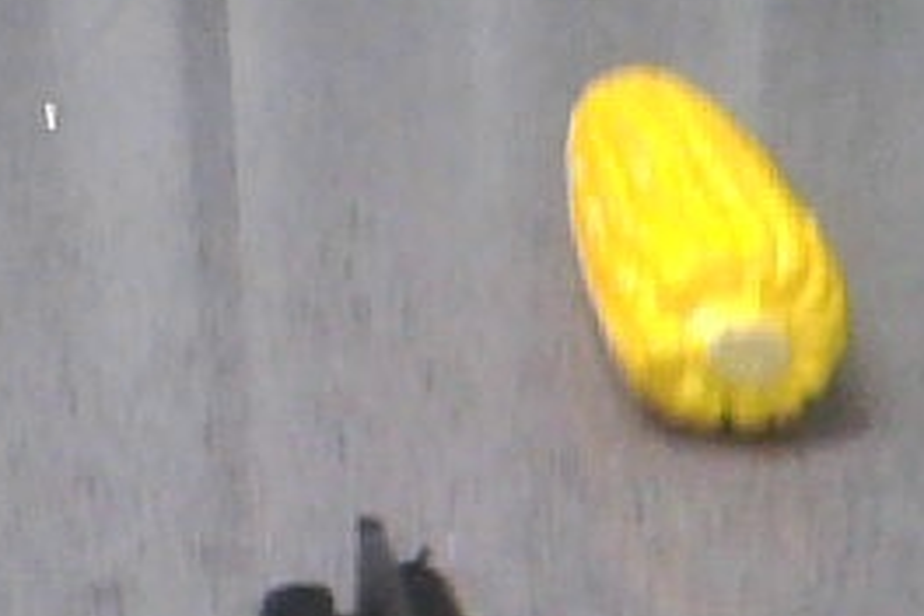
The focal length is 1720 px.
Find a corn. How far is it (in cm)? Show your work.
Position in the image: (712, 278)
Edge pixels: (592, 299), (795, 197)
Apparent size = √((795 - 592)² + (299 - 197)²) = 227 px
Actual size ≈ 5.0 cm
Distance from the camera = focal length × actual size / apparent size = 1720 × 5.0 / 227 = 37.9 cm
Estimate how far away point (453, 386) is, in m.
0.399
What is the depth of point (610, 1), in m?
0.722
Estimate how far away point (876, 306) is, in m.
0.434
